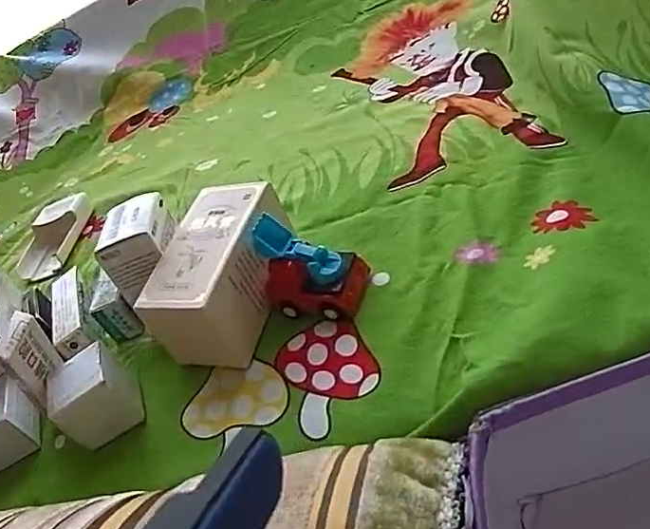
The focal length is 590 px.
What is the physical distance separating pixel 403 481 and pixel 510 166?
22.0 cm

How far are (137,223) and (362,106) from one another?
22.6cm

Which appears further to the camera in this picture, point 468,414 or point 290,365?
point 290,365

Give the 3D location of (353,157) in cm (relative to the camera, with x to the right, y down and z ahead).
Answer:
(1.9, -7.7, 41.8)

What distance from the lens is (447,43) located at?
48.7 cm

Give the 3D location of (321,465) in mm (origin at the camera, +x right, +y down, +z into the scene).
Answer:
(-4, 75, 212)

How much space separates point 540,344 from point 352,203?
0.174 meters

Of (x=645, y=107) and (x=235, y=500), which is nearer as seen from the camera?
(x=235, y=500)

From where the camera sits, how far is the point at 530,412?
0.230 m

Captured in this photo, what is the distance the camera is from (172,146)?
556mm

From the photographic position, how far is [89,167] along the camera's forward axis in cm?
61.0

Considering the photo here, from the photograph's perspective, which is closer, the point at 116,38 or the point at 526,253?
the point at 526,253

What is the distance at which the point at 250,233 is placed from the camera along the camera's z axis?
320mm

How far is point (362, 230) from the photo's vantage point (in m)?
0.355

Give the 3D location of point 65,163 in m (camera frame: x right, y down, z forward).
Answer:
(-0.313, -0.114, 0.637)

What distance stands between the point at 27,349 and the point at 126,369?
0.071 meters

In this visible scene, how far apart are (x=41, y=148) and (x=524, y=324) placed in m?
0.631

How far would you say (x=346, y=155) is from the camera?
424 mm

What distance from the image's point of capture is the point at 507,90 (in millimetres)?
416

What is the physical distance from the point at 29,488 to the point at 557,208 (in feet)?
1.189

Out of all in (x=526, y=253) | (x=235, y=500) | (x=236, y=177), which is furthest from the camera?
(x=236, y=177)

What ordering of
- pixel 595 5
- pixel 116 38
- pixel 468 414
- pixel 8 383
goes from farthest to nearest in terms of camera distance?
pixel 116 38 → pixel 595 5 → pixel 8 383 → pixel 468 414

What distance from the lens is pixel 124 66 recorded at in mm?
658
